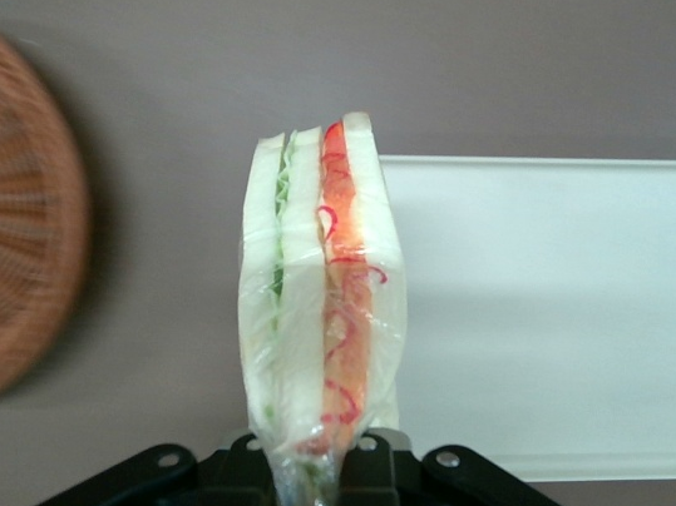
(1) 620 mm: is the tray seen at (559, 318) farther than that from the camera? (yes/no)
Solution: no
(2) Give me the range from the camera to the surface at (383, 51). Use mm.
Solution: 364 mm
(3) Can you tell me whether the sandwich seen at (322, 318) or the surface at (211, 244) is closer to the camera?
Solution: the sandwich seen at (322, 318)
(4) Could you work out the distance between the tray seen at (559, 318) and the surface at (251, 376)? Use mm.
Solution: 326 mm
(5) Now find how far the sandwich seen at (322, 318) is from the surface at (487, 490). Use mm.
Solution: 58 mm
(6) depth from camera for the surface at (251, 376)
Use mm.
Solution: 127 mm
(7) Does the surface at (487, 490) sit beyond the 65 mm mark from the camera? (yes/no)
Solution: yes
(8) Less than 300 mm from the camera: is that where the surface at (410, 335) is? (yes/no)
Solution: no
